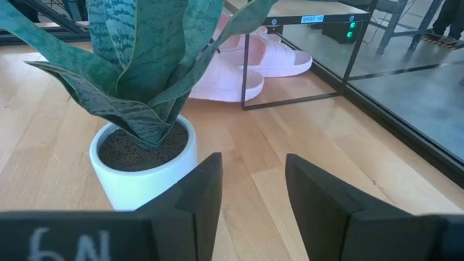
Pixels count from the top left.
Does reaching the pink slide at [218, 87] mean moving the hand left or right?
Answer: Looks like left.
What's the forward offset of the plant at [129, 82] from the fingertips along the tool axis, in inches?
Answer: The plant at [129, 82]: 2.4 inches.
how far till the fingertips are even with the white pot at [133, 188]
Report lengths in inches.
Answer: 2.9 inches forward.
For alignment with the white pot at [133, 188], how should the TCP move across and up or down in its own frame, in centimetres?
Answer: Move the gripper 9.5 centimetres to the left and 6.1 centimetres down.
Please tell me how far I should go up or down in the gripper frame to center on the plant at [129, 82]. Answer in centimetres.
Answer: The up/down offset of the plant at [129, 82] from the tool axis, in gripper coordinates, is 3.1 centimetres up.
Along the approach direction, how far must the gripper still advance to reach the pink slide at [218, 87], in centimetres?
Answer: Around 30.8 centimetres forward.
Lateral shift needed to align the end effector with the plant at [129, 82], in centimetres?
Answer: Estimate: 7.8 centimetres to the left.
